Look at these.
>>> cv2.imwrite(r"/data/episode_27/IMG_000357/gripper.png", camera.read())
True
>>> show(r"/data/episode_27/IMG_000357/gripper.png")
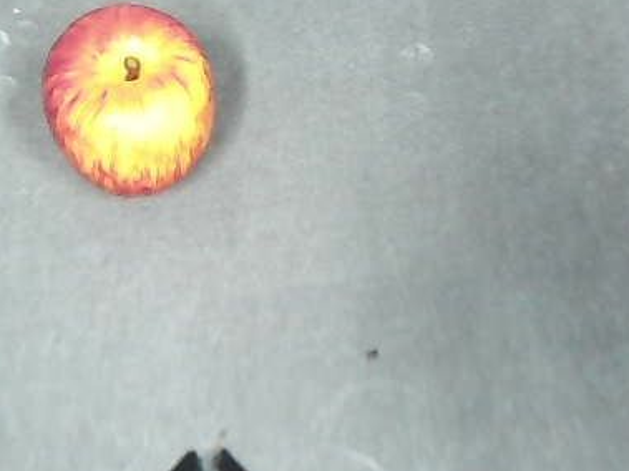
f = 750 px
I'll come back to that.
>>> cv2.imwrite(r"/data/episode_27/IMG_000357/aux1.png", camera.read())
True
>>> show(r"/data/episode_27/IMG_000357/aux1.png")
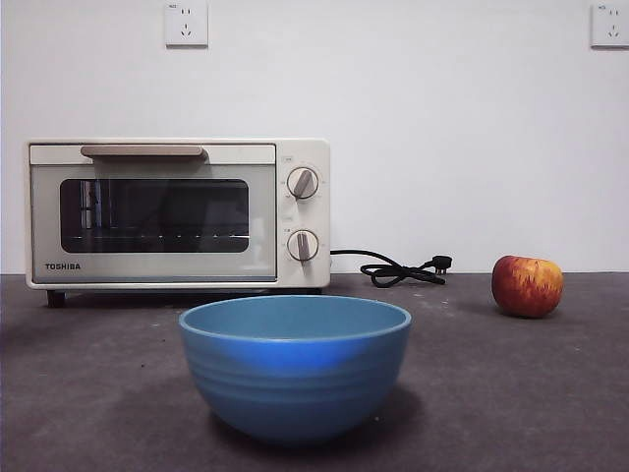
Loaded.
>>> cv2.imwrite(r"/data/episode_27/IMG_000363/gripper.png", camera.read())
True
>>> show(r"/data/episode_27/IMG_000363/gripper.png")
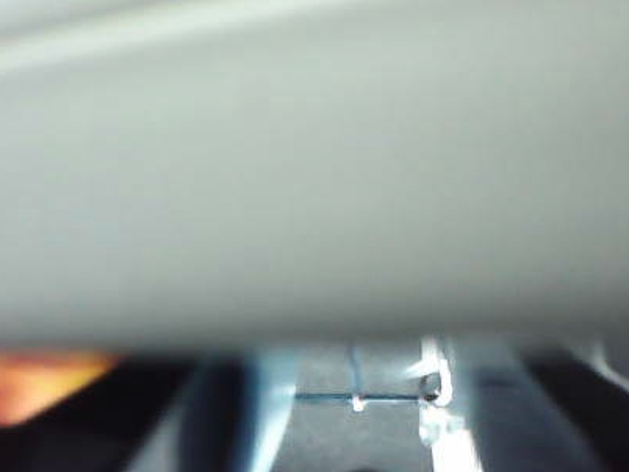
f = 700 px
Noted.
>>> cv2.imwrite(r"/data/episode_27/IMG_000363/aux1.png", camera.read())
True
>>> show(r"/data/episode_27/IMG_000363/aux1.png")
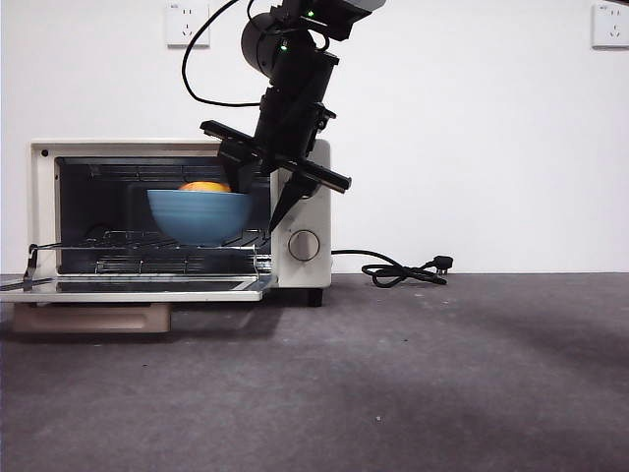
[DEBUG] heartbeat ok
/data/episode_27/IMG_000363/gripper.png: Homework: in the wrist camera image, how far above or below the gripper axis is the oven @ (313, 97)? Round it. up 5 cm
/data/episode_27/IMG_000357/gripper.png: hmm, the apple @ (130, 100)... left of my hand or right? left
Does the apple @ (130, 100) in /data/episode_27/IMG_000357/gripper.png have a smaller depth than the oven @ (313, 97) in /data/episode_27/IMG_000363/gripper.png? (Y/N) N
